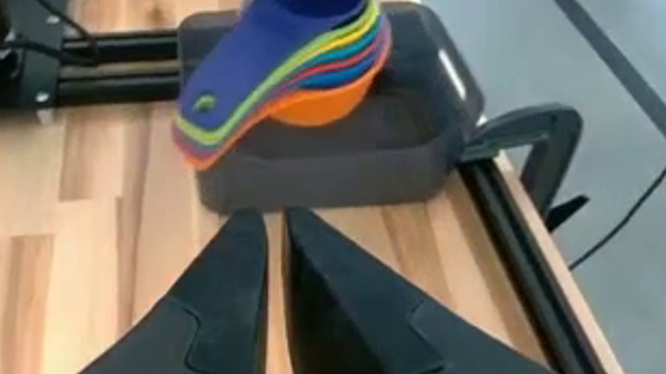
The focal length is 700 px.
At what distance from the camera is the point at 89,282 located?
0.437m

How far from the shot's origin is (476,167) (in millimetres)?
529

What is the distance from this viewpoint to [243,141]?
46.4 centimetres

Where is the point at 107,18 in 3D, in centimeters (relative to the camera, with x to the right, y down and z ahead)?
(-21.3, -15.9, 62.7)

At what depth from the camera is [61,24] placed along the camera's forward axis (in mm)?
570

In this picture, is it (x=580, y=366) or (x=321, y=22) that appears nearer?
(x=321, y=22)

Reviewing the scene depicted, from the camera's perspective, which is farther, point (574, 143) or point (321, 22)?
point (574, 143)

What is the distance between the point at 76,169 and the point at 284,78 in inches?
8.84

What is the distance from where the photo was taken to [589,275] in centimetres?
160.6

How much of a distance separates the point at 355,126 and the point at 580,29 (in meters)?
1.899

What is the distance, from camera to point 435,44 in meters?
0.556

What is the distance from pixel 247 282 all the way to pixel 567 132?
0.501m

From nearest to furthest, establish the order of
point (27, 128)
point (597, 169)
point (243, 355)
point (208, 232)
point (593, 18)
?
point (243, 355) → point (208, 232) → point (27, 128) → point (597, 169) → point (593, 18)

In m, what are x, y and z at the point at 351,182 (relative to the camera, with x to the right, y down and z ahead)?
(0.010, -0.004, 0.488)

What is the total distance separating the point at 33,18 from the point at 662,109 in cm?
184.2

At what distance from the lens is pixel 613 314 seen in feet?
5.062

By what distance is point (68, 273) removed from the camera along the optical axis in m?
0.439

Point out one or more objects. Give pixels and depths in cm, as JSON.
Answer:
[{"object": "nested measuring cups", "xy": [288, 57], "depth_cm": 34.9}, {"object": "basket", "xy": [381, 154], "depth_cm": 47.6}]
